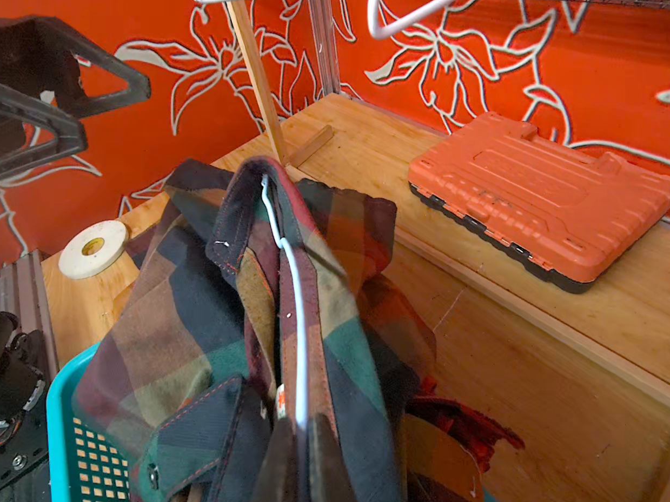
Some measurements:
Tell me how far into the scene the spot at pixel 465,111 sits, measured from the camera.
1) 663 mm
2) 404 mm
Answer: 1
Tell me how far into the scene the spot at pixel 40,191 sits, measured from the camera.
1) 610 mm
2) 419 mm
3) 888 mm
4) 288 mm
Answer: 1
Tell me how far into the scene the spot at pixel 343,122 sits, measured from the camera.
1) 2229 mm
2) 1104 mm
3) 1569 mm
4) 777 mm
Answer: 4
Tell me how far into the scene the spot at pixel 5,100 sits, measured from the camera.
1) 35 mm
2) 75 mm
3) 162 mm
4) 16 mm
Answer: 3
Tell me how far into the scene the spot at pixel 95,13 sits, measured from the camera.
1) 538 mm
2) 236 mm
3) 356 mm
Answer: 1
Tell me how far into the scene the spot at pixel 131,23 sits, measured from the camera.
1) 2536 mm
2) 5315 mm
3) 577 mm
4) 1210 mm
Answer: 3
